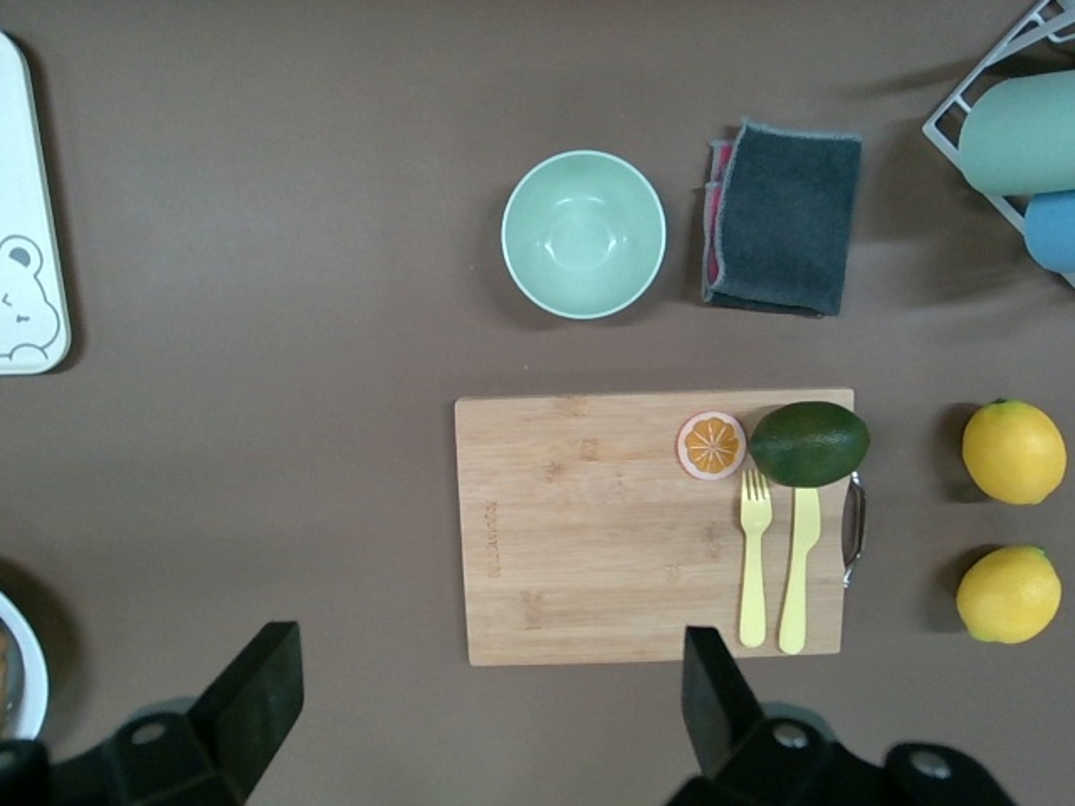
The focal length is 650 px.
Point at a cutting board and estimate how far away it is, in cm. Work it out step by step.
Position in the image: (598, 549)
Opposite edges: (653, 392), (661, 659)
Span in pixels = √((661 − 653)² + (659 − 392)²) = 267 px
True span ≈ 23.8 cm
Depth = focal length × true span / span in pixels = 650 × 23.8 / 267 = 57.9 cm
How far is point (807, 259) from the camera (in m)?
0.507
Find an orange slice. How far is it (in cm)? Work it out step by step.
Position in the image: (711, 444)
Opposite edges: (711, 412), (711, 479)
Span in pixels = 479 − 412 = 67 px
True span ≈ 5.6 cm
Depth = focal length × true span / span in pixels = 650 × 5.6 / 67 = 54.3 cm
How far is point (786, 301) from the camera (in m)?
0.505
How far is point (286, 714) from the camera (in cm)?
14.3
